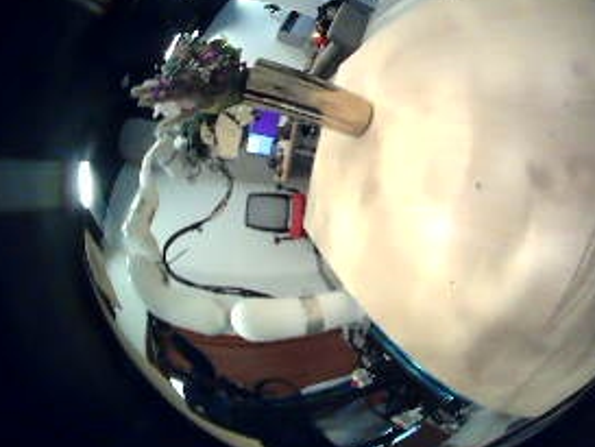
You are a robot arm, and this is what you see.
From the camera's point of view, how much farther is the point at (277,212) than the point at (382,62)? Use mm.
around 1778 millimetres
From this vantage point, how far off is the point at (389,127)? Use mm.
around 245 millimetres
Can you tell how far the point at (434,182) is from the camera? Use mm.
around 163 millimetres
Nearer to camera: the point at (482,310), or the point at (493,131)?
the point at (493,131)
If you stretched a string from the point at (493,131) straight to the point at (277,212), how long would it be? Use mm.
around 2004 millimetres
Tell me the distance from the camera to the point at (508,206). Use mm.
around 71 millimetres
